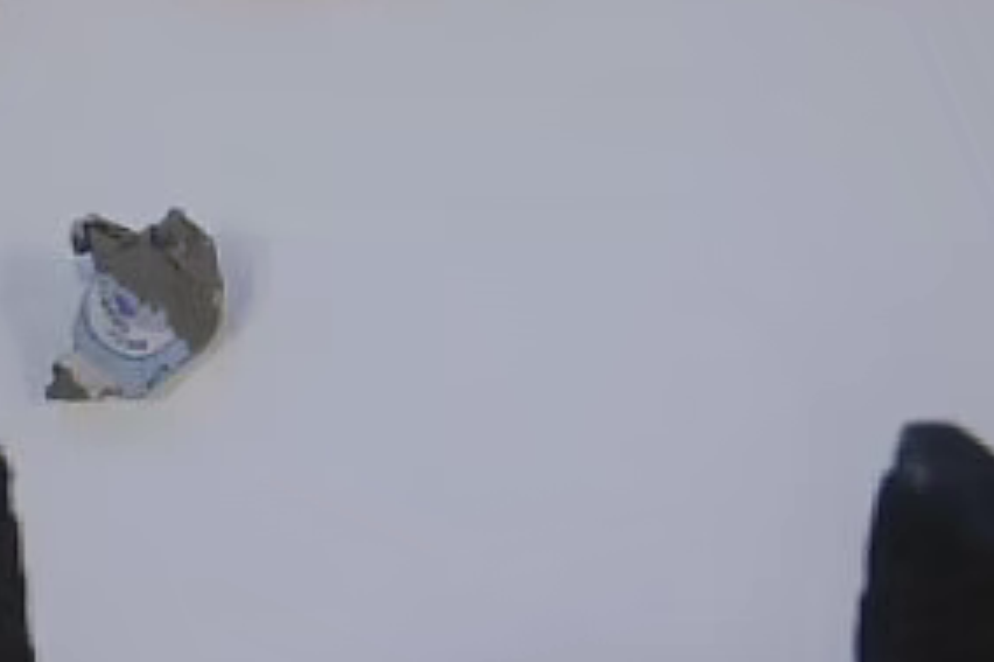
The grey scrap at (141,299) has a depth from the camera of 36.4 centimetres.
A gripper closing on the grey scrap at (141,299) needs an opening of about 3.3 centimetres.
